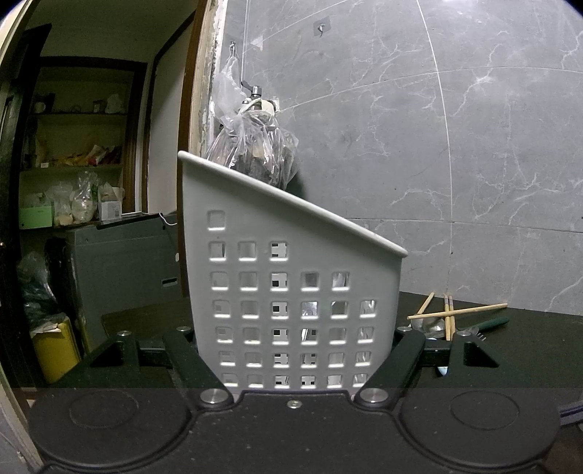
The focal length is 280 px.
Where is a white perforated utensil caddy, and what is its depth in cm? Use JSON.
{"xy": [294, 290], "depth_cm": 8.4}
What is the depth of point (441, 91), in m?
0.404
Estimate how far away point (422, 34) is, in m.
0.393
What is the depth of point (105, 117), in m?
1.387
